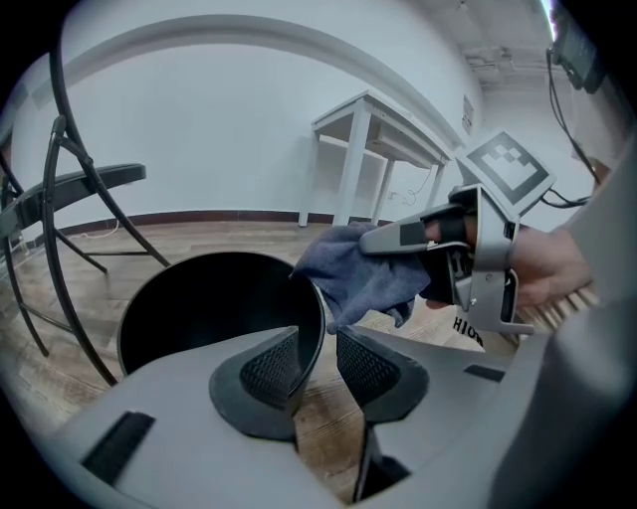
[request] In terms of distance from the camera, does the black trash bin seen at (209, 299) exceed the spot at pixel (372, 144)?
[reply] nope
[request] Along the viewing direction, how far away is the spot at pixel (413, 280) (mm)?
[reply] Close to 128 mm.
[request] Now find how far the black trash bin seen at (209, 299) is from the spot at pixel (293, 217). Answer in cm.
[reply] My estimate is 106.3 cm.
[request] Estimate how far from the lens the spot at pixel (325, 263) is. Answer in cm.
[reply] Approximately 17.7 cm.
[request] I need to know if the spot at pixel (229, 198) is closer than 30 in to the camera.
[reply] nope
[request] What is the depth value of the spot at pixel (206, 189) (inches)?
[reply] The depth is 33.7 in.
